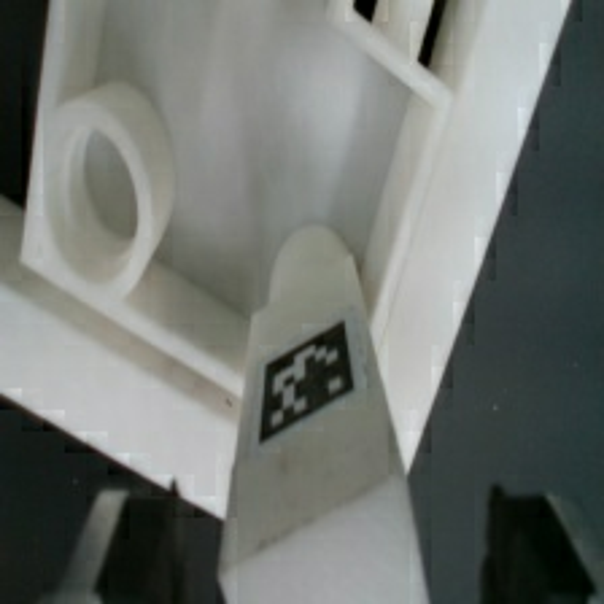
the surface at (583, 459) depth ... 18 cm
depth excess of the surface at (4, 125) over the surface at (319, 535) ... 7 cm
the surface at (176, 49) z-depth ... 14 cm
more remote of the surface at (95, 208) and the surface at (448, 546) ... The surface at (448, 546)
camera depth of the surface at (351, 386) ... 9 cm
